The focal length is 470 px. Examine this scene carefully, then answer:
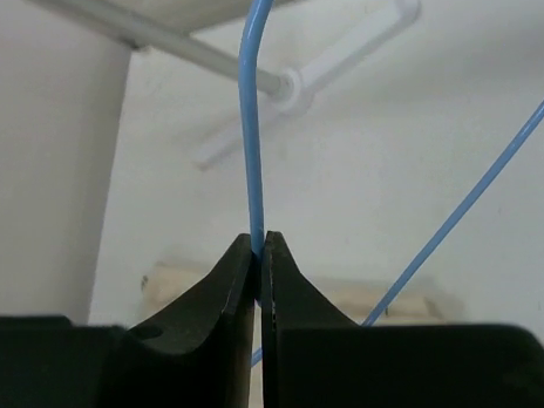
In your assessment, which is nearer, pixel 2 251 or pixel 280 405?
pixel 280 405

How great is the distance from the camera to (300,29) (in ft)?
1.97

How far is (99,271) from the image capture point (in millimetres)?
850

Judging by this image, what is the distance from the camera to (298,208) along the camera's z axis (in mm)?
563

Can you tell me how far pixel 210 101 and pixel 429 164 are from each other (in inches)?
14.53

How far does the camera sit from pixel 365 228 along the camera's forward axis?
0.50 metres

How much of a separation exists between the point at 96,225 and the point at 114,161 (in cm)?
14.7

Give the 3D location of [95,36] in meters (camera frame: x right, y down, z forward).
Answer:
(-0.347, -0.329, 0.897)

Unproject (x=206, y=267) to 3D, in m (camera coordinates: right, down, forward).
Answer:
(-0.091, 0.089, 0.658)

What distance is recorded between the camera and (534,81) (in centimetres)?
40.4

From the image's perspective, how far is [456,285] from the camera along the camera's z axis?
0.43 meters

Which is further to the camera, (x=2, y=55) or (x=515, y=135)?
(x=2, y=55)

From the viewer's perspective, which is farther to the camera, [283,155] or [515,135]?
[283,155]

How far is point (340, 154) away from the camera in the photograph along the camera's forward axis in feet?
1.75

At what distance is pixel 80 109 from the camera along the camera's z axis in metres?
0.89

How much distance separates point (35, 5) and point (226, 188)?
513 mm

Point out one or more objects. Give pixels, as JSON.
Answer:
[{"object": "hanger wire", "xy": [249, 131]}]

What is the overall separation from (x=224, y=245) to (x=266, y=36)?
297mm
